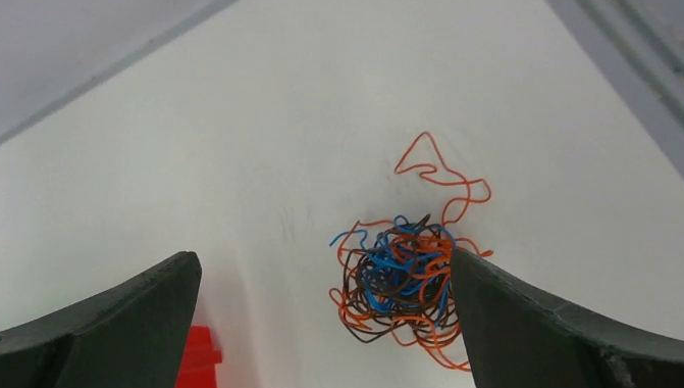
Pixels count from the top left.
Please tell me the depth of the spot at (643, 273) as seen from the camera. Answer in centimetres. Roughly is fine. 28 cm
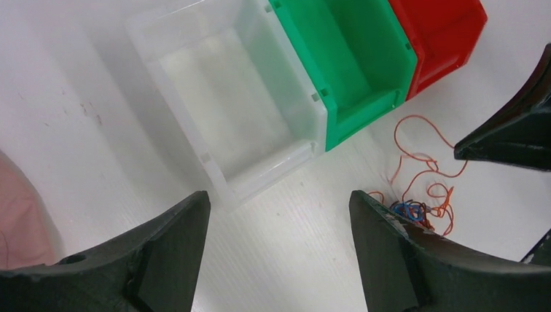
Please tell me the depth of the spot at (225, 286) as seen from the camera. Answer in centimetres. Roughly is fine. 33 cm
